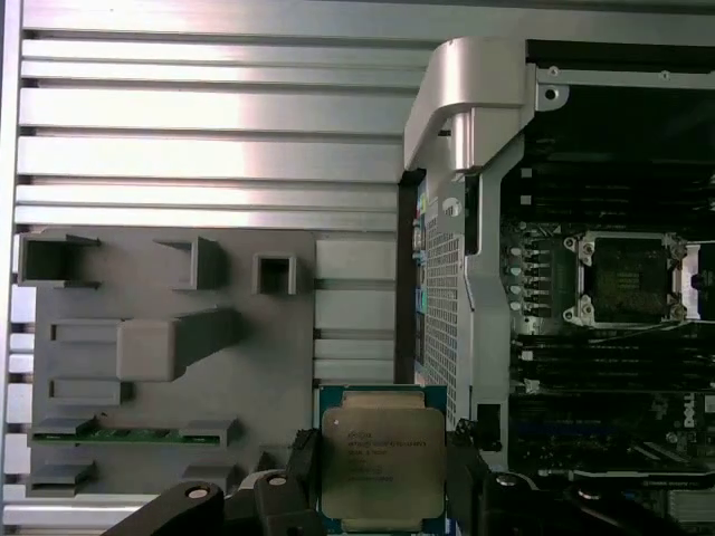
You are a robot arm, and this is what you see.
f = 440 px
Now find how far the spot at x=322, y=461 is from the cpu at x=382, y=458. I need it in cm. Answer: 2.1 centimeters.
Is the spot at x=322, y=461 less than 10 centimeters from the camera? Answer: No.
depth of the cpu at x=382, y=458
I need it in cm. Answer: 15.1 centimeters.
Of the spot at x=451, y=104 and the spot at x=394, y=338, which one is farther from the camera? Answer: The spot at x=394, y=338.
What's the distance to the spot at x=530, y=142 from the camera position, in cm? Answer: 30.2 centimeters.
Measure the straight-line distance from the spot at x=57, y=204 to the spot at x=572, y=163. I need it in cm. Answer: 41.2 centimeters.
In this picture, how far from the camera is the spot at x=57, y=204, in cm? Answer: 35.6 centimeters.
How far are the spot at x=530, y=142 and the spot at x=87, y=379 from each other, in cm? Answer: 37.0 centimeters.
